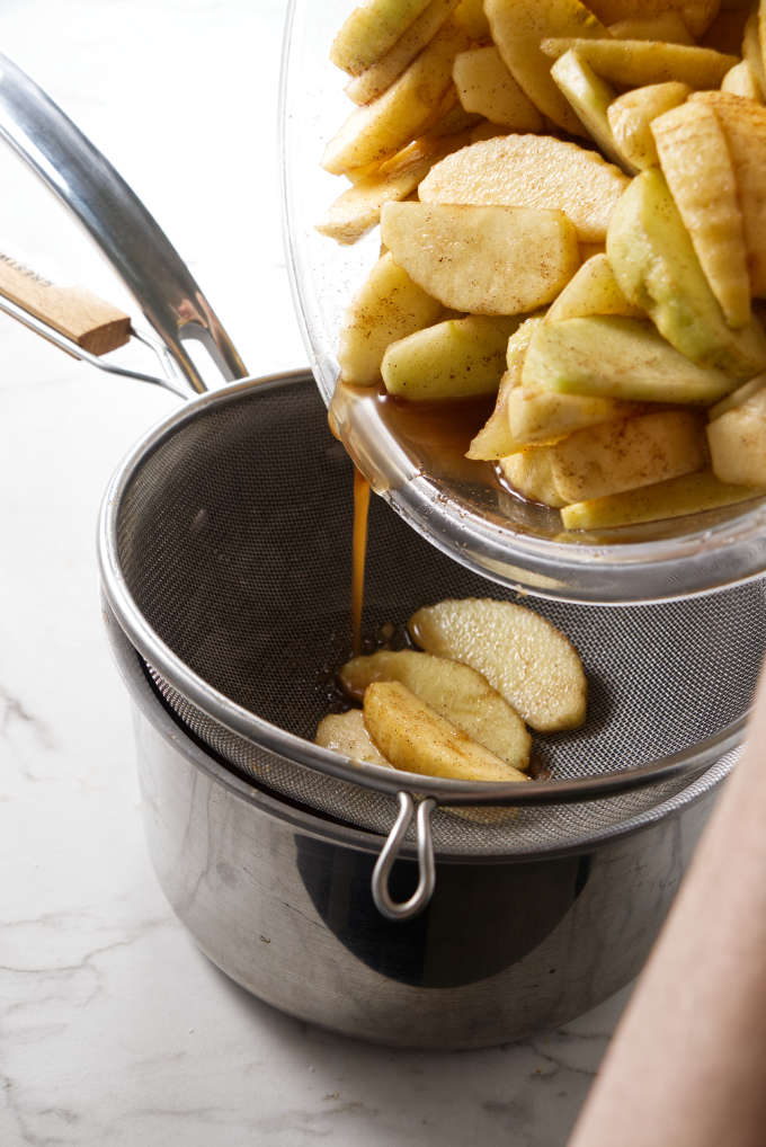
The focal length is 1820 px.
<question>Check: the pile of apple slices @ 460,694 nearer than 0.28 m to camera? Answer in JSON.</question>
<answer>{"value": false}</answer>
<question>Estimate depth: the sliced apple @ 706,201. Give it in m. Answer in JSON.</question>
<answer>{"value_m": 0.428}</answer>
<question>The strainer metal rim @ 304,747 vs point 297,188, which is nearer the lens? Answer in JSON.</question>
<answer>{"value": "strainer metal rim @ 304,747"}</answer>
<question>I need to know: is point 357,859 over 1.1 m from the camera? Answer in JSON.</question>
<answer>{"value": false}</answer>
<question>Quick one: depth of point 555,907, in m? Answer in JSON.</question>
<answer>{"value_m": 0.514}</answer>
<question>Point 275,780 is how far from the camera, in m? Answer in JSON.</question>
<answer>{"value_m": 0.512}</answer>
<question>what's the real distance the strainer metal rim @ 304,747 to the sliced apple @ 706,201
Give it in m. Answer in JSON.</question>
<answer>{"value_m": 0.176}</answer>
